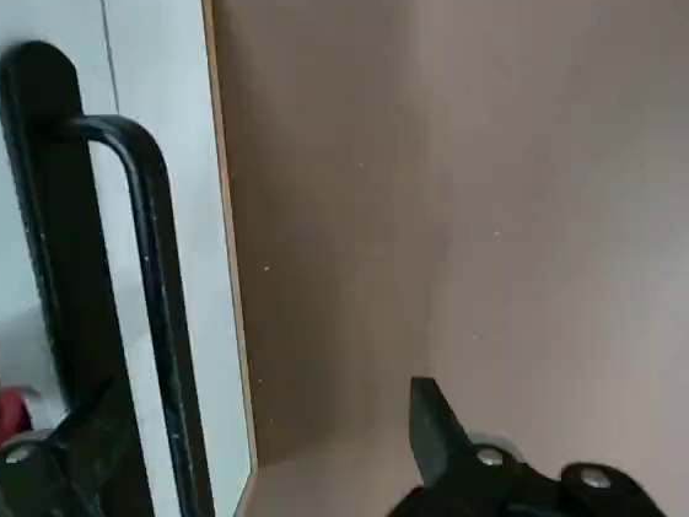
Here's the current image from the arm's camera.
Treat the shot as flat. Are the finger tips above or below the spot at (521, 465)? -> The finger tips appear above the spot at (521, 465) in the shot.
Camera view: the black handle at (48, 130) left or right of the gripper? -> It's left for the black handle at (48, 130).
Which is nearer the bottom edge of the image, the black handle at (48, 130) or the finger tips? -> The finger tips are closer to the bottom edge than the black handle at (48, 130).
